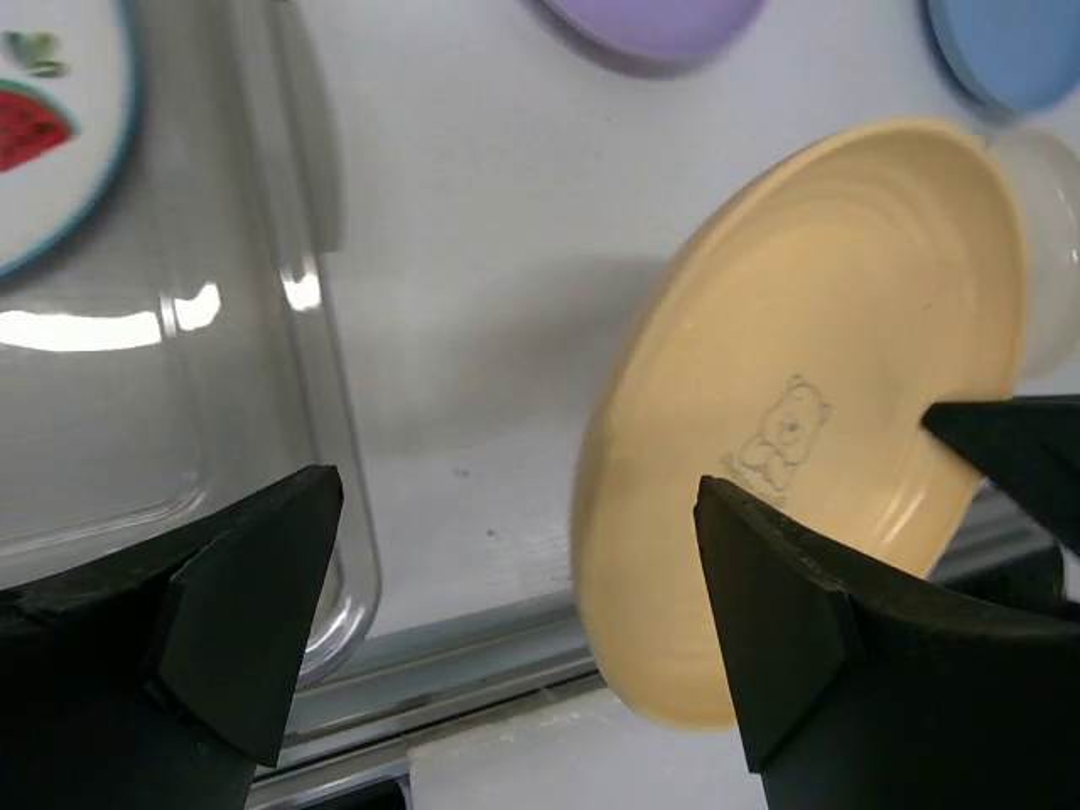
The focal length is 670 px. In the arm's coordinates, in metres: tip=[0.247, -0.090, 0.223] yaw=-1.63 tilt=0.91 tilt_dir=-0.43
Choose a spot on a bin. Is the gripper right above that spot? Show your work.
Bin: at (252, 338)
Going straight down, the gripper lands at: (357, 423)
Gap right in the image ≈ -0.050 m
Gap up in the image ≈ 0.043 m
Image right, in the arm's axes = (cos(yaw), sin(yaw)) = (cos(-1.63), sin(-1.63)) = (-0.059, -0.998)
Image up, in the arm's axes = (-sin(yaw), cos(yaw)) = (0.998, -0.059)
Move = gap right * image right + gap up * image up = -0.050 * (-0.059, -0.998) + 0.043 * (0.998, -0.059) = (0.046, 0.047) m
New position = tip + move = (0.247, -0.090) + (0.046, 0.047) = (0.293, -0.043) m
Length of the move = sqrt(0.046^2 + 0.047^2) = 0.066 m
Lined up (within 0.02 m)? 0.066 >= 0.02, so no
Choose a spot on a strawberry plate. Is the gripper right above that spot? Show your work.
Strawberry plate: at (36, 135)
Going straight down, the gripper lands at: (357, 423)
Gap right in the image ≈ -0.132 m
Gap up in the image ≈ 0.124 m
Image right, in the arm's axes = (cos(yaw), sin(yaw)) = (cos(-1.63), sin(-1.63)) = (-0.059, -0.998)
Image up, in the arm's axes = (-sin(yaw), cos(yaw)) = (0.998, -0.059)
Move = gap right * image right + gap up * image up = -0.132 * (-0.059, -0.998) + 0.124 * (0.998, -0.059) = (0.132, 0.124) m
New position = tip + move = (0.247, -0.090) + (0.132, 0.124) = (0.379, 0.034) m
Length of the move = sqrt(0.132^2 + 0.124^2) = 0.181 m
Lined up (within 0.02 m)? 0.181 >= 0.02, so no
